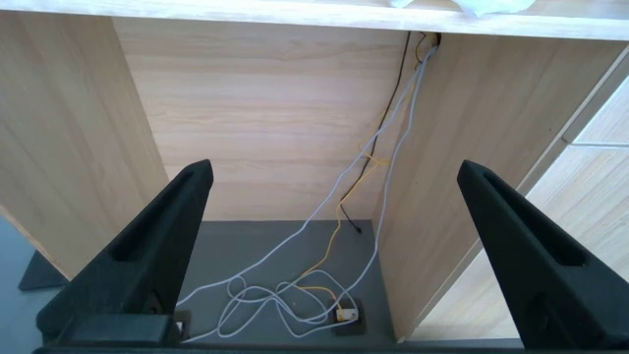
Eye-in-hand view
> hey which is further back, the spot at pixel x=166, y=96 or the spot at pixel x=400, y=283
The spot at pixel x=400, y=283
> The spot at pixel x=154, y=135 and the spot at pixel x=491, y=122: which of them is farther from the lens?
The spot at pixel x=154, y=135
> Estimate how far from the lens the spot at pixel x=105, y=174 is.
720 millimeters
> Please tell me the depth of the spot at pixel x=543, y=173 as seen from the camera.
477 millimeters
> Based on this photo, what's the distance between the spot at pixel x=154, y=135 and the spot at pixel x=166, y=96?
144 millimeters
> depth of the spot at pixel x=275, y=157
1062 millimeters
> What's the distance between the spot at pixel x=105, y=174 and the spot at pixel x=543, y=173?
814 millimeters
